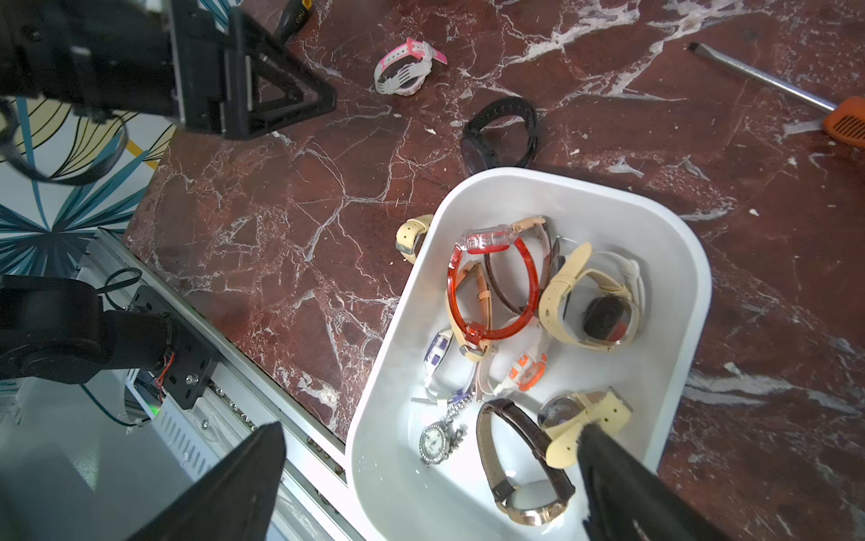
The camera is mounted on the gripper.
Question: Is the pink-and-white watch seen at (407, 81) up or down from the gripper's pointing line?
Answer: up

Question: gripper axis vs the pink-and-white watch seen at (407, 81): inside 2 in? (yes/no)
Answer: no

